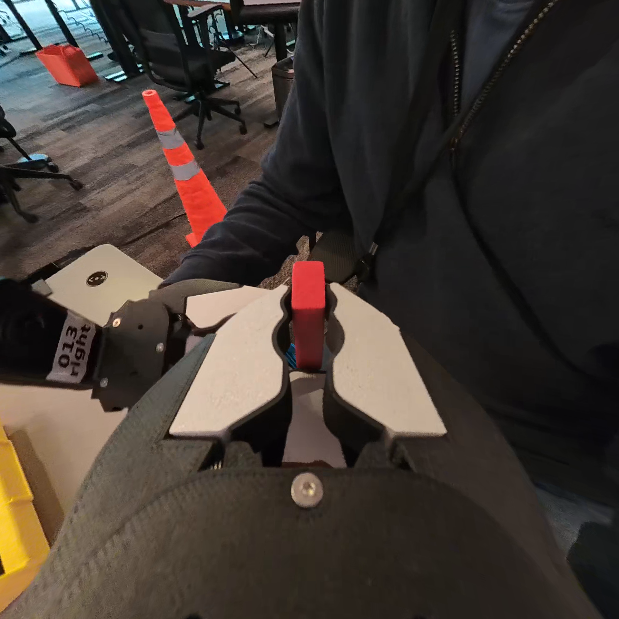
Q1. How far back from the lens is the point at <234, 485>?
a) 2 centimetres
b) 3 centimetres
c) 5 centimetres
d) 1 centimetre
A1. c

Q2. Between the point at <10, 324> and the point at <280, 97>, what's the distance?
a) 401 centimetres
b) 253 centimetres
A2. b

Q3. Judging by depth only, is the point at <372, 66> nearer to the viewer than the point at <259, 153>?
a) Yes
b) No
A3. a

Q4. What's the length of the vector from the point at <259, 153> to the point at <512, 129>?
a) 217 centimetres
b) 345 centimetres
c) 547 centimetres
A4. a

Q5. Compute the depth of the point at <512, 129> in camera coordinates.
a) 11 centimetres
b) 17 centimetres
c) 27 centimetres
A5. b

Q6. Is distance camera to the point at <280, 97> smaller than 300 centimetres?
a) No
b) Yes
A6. b

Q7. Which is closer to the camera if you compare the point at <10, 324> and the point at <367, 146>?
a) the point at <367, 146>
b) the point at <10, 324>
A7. b

